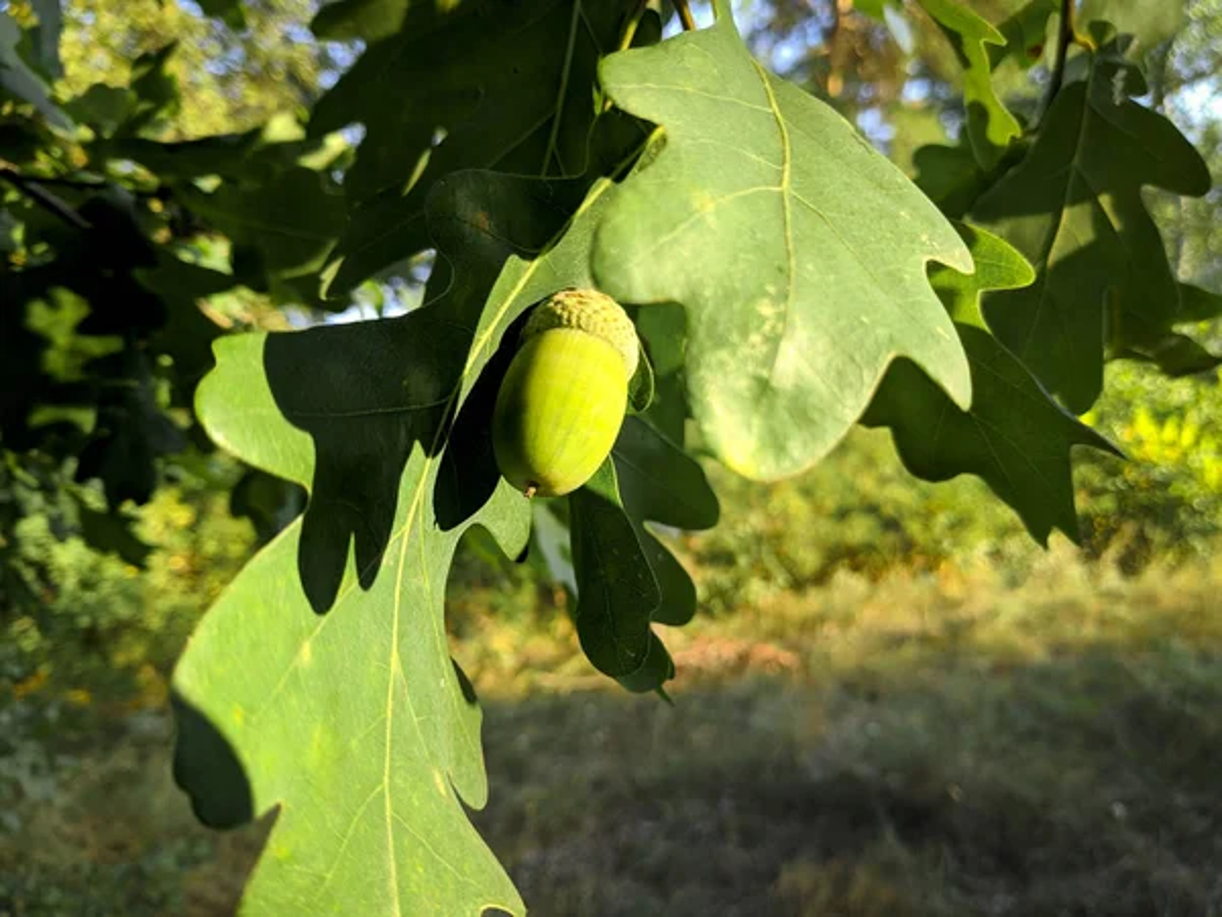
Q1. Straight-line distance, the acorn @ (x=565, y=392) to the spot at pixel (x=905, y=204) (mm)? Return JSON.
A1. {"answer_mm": 52}

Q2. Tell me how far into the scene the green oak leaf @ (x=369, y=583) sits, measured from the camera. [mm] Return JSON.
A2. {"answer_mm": 257}

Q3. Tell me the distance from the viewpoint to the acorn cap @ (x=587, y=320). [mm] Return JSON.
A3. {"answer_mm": 245}

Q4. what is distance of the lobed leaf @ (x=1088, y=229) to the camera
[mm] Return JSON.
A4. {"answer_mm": 357}

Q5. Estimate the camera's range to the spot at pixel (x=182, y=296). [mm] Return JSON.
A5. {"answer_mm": 423}

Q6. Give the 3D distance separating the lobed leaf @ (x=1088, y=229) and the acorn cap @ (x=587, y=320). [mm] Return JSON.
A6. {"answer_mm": 153}

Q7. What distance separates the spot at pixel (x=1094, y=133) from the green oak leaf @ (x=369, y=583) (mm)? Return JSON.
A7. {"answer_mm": 188}

